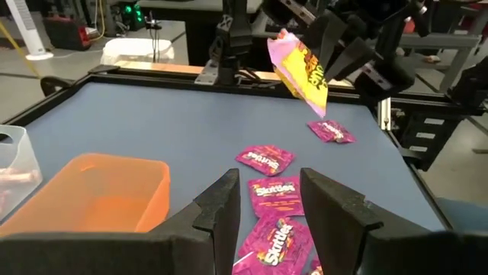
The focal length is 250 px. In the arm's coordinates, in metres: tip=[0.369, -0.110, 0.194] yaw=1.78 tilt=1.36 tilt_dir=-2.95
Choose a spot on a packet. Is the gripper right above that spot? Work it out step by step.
Packet: at (300, 72)
Spot straight below the gripper: below the picture
Gap right in the picture ≈ 0.034 m
Gap up in the picture ≈ 0.123 m
Picture right, in the arm's axes = (cos(yaw), sin(yaw)) = (cos(1.78), sin(1.78)) = (-0.208, 0.978)
Picture up, in the arm's axes = (-sin(yaw), cos(yaw)) = (-0.978, -0.208)
Move = gap right * picture right + gap up * picture up = 0.034 * (-0.208, 0.978) + 0.123 * (-0.978, -0.208) = (-0.127, 0.008) m
New position = tip + move = (0.369, -0.110) + (-0.127, 0.008) = (0.242, -0.102) m
Length of the move = sqrt((-0.127)^2 + 0.008^2) = 0.127 m
Lined up (within 0.02 m)? 0.127 >= 0.02, so no
